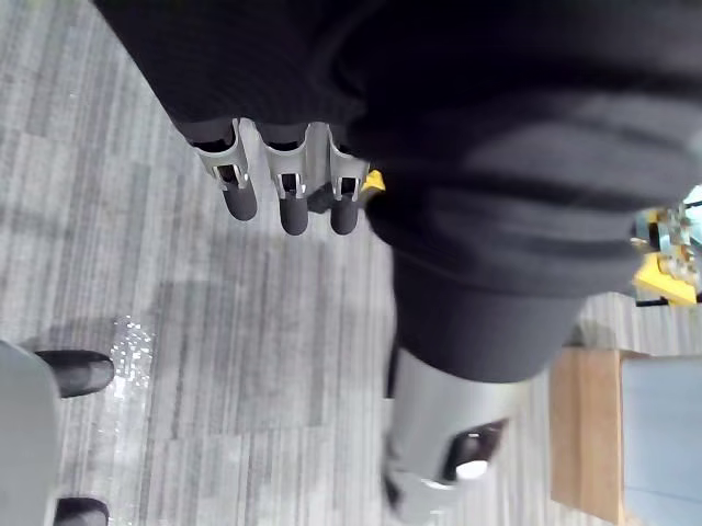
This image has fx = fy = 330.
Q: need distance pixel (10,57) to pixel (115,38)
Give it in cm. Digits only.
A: 16.0
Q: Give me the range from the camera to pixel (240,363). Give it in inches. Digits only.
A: 24.5
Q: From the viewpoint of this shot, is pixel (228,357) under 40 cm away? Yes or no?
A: No
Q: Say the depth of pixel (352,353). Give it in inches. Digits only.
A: 30.0
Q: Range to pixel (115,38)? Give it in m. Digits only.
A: 0.584
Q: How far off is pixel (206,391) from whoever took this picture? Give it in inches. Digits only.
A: 23.1
